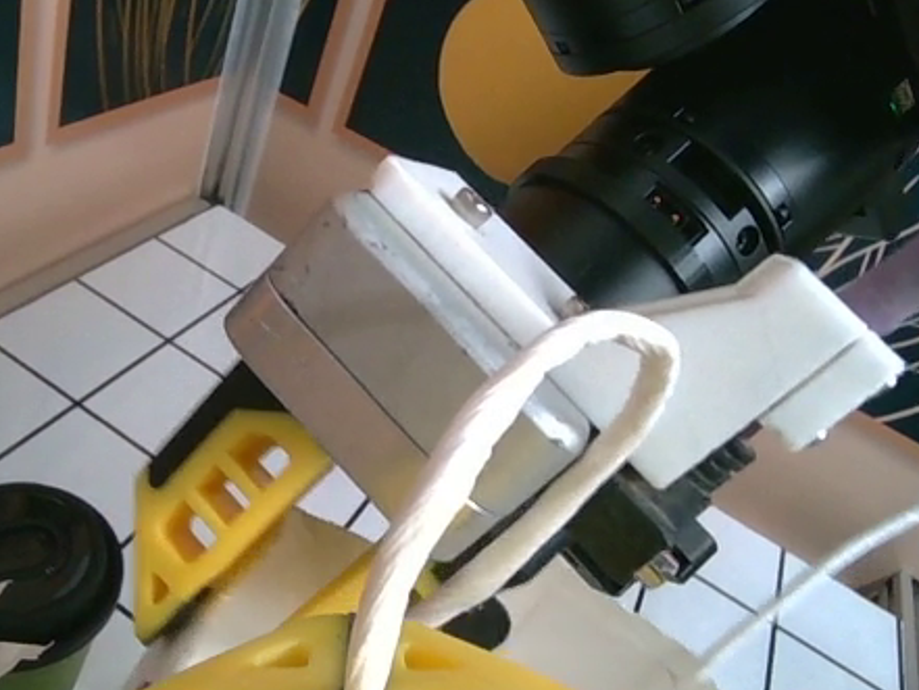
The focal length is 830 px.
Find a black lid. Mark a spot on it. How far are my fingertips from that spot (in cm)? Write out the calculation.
Where the fingertips would meet: at (358, 659), depth ~ 9.4 cm
Black lid: at (38, 536), depth ~ 35.2 cm
Ahead = object depth - fingertip depth = 35.2 - 9.4 = 25.8 cm
Right of the fingertips ~ -13.3 cm
Down from the fingertips ~ 4.2 cm
Straight-line distance = sqrt(ahead**2 + right**2 + down**2) = sqrt(25.8**2 + (-13.3)**2 + 4.2**2) = 29.3 cm
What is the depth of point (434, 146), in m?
0.749
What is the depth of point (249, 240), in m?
0.783
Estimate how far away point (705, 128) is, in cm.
17.0
